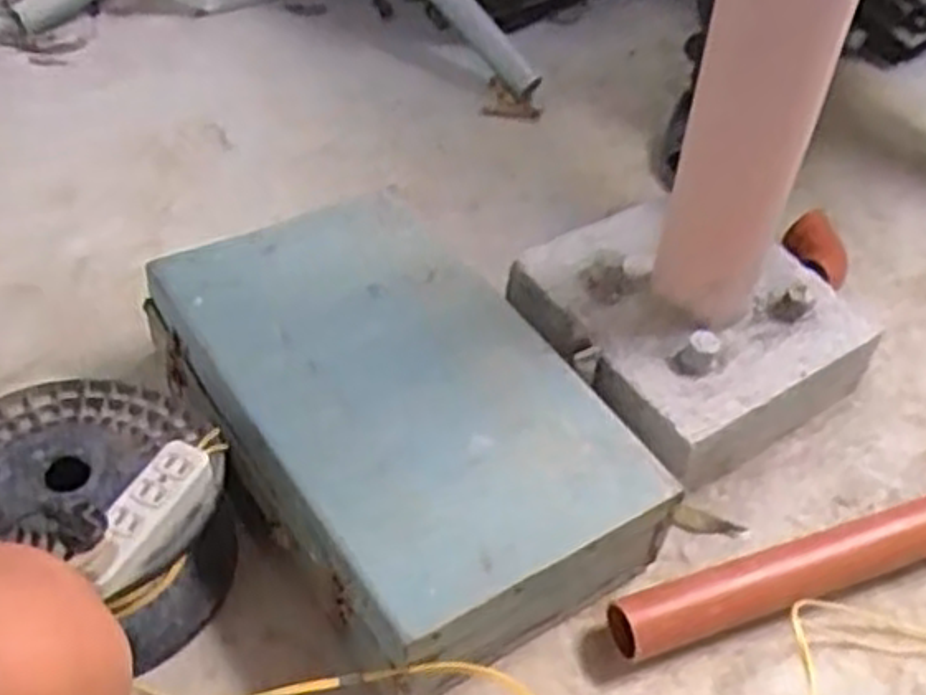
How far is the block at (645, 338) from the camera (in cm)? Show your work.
Opposite edges: (602, 219), (799, 426)
Physical span ~ 32.2 cm
Span in the image = sqrt((799 - 602)**2 + (426 - 219)**2) = 286 px
Focal length ~ 1040 px
Depth = focal length * physical span / span in the image = 1040 * 32.2 / 286 = 117.1 cm
